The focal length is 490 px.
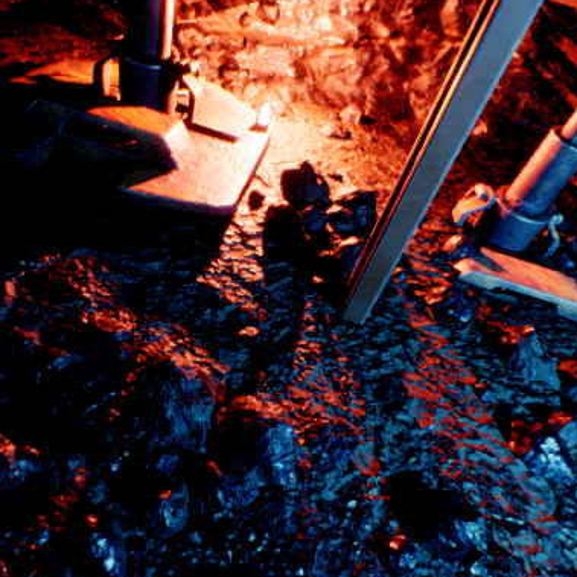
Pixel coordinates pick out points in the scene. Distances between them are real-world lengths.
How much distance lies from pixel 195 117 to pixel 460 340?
2280 mm

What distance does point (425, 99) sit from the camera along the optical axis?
209 inches

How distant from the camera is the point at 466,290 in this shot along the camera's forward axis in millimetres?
2922

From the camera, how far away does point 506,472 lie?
195 cm

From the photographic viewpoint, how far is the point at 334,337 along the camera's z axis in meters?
2.27

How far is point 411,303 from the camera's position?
8.73 ft

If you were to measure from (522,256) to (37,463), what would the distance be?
3.24 m

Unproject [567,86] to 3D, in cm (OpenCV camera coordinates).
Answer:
(259, -185, 517)

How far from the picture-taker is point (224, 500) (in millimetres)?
1507

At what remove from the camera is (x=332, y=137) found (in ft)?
14.3

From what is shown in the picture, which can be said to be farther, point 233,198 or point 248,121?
point 248,121

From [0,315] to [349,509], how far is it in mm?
1506

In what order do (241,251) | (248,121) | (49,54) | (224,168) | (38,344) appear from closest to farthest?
(38,344), (241,251), (224,168), (248,121), (49,54)

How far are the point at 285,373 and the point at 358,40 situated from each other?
3.99 meters

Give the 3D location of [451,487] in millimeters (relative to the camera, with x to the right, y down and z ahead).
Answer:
(612, 759, 1816)

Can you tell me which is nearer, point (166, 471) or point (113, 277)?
point (166, 471)

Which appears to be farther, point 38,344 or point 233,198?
point 233,198

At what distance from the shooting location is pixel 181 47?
15.9 feet

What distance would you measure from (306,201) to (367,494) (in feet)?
6.52

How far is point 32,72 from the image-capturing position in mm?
3460

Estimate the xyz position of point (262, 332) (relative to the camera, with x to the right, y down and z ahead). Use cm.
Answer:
(-12, 21, 220)

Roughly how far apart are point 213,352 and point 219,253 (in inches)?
24.2

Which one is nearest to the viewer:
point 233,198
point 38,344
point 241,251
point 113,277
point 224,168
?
point 38,344
